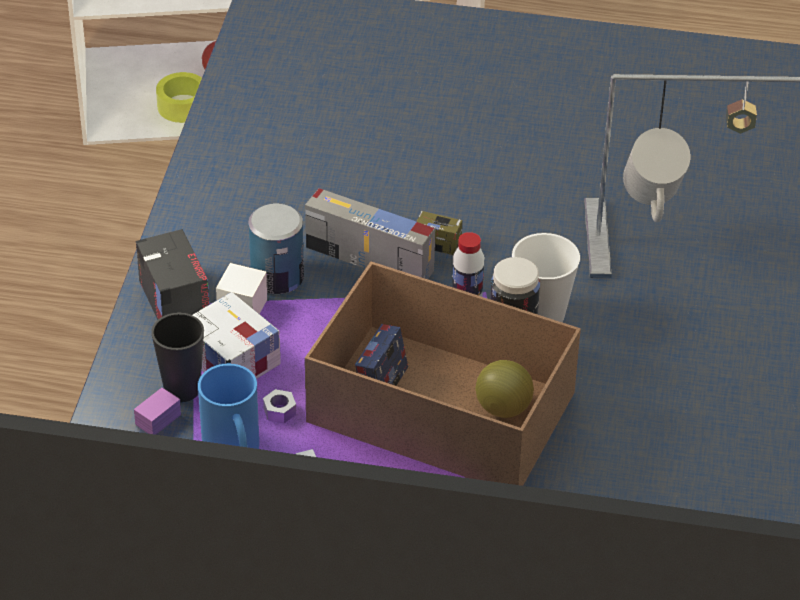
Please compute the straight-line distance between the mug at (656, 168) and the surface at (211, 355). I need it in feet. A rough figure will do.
The distance is about 2 feet.
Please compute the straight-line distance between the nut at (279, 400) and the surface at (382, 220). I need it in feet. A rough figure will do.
The distance is about 1 foot.
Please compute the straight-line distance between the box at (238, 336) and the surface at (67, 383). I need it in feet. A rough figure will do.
The distance is about 4 feet.
